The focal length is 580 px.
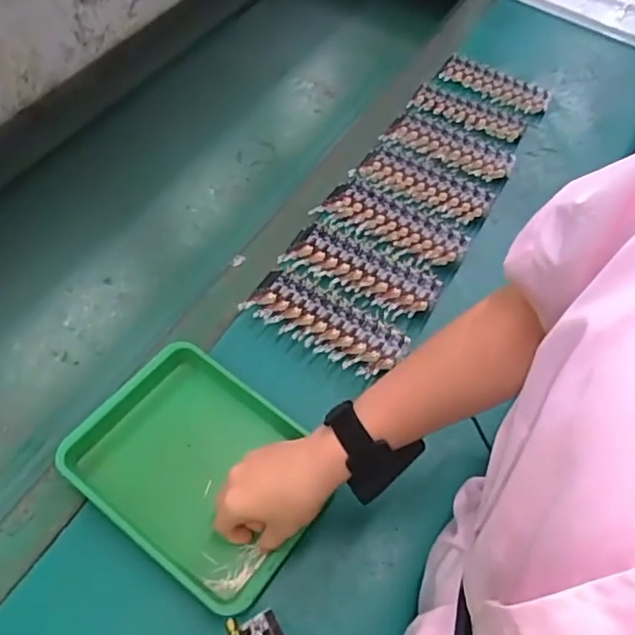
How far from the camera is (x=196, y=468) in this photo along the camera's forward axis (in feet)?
1.785

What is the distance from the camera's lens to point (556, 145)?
0.822 meters

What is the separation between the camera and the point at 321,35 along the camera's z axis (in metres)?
1.000

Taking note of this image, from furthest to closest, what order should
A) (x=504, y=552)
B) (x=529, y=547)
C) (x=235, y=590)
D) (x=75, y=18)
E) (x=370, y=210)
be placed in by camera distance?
1. (x=75, y=18)
2. (x=370, y=210)
3. (x=235, y=590)
4. (x=504, y=552)
5. (x=529, y=547)

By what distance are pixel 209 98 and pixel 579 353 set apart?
82.1 cm

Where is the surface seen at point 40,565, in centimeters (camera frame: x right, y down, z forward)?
(-23.6, 21.1, 49.9)

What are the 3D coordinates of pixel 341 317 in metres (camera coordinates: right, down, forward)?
(0.026, 0.000, 0.620)

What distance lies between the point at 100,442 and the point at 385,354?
0.288m

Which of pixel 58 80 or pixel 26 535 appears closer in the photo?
pixel 26 535

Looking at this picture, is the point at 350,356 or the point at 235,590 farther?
the point at 350,356

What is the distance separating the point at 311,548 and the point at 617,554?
34.5 cm

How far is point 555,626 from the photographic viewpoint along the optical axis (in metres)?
0.201

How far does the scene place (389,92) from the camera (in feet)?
2.844

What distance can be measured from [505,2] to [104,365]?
2.917 ft

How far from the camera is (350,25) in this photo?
101.8 centimetres

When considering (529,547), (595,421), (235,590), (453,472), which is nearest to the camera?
(595,421)

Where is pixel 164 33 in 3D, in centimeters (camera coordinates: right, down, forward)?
(-24.0, -44.6, 90.8)

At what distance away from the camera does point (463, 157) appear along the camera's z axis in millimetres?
772

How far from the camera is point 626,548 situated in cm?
20.3

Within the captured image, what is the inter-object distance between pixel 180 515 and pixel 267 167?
483 millimetres

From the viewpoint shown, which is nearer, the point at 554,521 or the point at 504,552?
the point at 554,521

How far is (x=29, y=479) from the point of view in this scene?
1.800ft

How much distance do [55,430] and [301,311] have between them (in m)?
0.268
